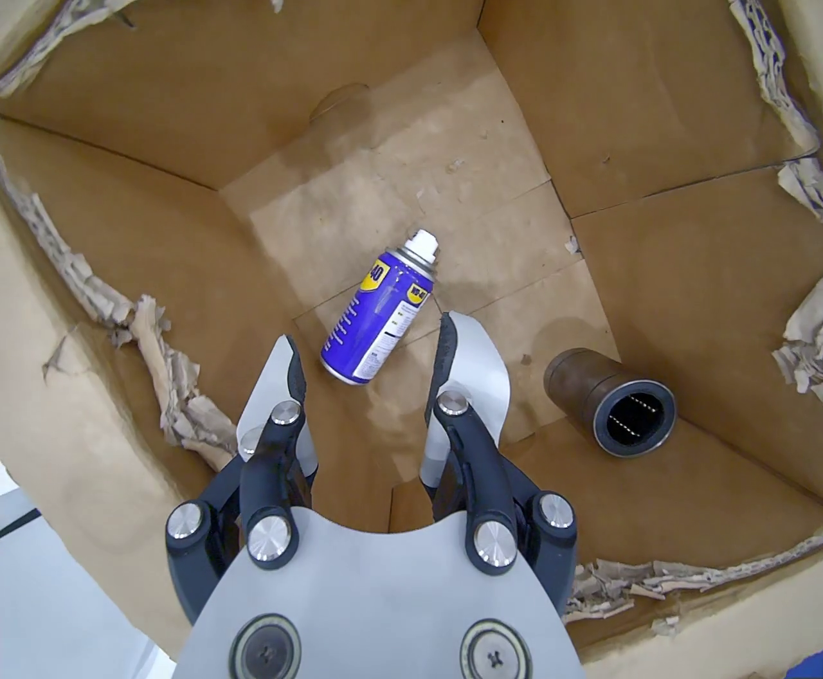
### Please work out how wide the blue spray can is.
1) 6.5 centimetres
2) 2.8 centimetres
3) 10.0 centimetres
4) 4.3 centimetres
4

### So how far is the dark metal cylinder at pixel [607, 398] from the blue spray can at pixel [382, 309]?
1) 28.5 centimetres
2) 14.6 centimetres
2

